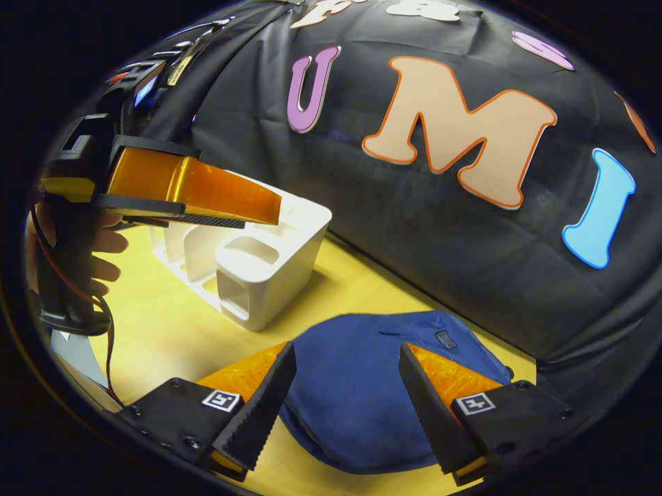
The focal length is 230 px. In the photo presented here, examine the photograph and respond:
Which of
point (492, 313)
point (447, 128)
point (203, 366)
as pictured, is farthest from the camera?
point (492, 313)

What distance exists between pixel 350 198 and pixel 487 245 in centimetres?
36.7

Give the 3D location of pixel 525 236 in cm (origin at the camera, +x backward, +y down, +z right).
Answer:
(-33.4, -3.2, 40.8)

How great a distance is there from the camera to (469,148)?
0.325 meters

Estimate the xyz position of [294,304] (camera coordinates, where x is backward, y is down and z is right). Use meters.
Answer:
(-0.426, 0.127, -0.076)

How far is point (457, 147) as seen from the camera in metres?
0.339

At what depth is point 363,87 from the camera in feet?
1.237

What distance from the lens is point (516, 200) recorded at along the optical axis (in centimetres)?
31.7

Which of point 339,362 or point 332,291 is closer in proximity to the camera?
point 339,362

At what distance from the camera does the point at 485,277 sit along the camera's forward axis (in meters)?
0.428

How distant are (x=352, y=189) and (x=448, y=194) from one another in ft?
0.800

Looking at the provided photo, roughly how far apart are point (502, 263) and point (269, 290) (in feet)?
1.579

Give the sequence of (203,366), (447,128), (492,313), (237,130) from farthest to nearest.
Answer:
(237,130) → (492,313) → (447,128) → (203,366)

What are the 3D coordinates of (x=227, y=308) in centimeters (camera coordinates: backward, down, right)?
(-31.8, 10.9, -17.1)

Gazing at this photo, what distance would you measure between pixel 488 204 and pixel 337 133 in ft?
1.322

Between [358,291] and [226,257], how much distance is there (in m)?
0.335

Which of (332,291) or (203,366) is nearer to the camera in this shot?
(203,366)

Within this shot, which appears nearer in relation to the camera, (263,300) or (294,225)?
(263,300)

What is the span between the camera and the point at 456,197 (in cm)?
39.7

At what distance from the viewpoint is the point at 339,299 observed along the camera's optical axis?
1.575ft

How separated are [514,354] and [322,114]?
3.097 feet

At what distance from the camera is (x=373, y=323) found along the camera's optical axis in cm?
36.3

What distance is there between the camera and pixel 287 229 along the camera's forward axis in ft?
1.300
